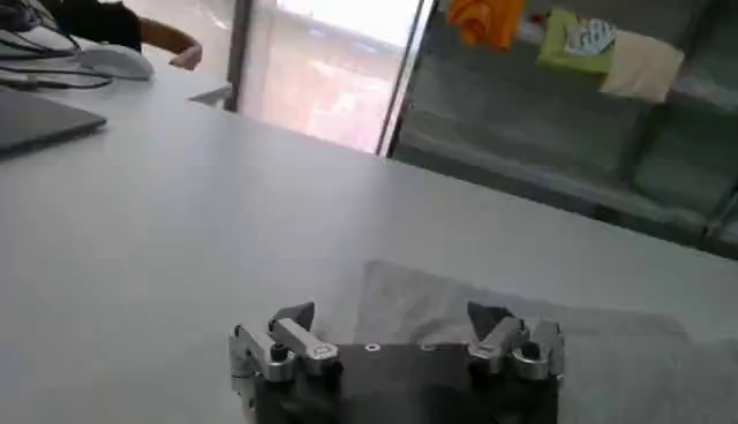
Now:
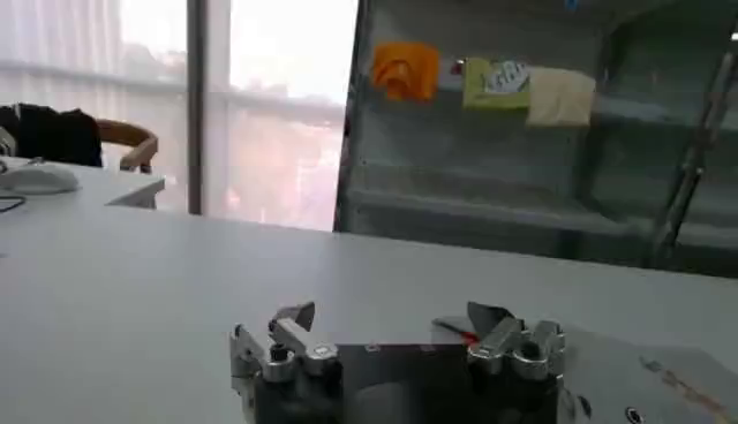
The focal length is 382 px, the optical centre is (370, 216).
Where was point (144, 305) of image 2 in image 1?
[260, 201]
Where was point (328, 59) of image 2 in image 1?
out of view
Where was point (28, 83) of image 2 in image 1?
out of view
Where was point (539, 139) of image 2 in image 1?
[595, 113]
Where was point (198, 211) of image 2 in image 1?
hidden
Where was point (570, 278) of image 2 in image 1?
[649, 250]
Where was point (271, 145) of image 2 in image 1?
[315, 75]
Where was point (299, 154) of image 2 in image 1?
[342, 89]
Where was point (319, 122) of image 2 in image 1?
[369, 58]
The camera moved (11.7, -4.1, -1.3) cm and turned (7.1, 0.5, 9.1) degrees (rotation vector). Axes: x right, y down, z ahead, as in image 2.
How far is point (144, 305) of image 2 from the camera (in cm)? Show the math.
In image 1: (260, 201)
Lens distortion: small
With the camera's turn undone = (260, 201) rotated by (-7.1, -0.5, -9.1) degrees = (259, 266)
Shift in x = 259 - 144 = 115 px
Pixels from centre = 259 - 370 = -111 px
Depth = (focal length * move right - pixels from centre * move ahead) / shift = (382 * 11.7 - (-111) * (-1.3)) / 115 = (4469.4 - 144.3) / 115 = 4325.1 / 115 = 37.6 cm
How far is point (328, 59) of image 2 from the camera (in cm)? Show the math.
In image 1: out of view, so can't triangulate
Depth by eye ~ 164.3 cm
